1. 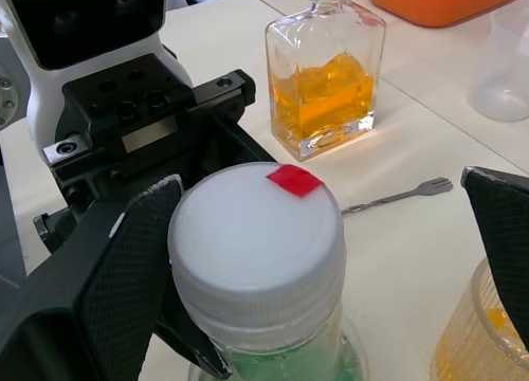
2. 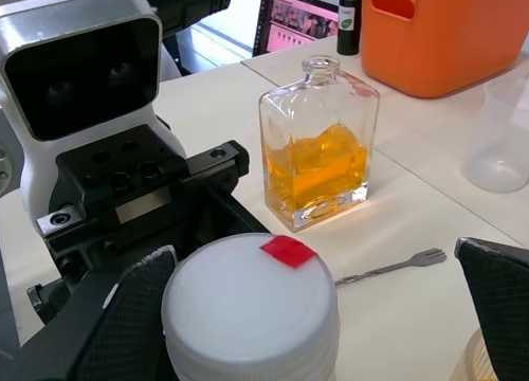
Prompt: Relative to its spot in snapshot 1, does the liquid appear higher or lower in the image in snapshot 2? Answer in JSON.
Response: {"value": "lower"}

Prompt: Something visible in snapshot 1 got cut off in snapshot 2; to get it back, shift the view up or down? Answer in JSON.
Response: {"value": "down"}

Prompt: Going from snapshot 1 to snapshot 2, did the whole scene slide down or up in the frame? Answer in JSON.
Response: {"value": "down"}

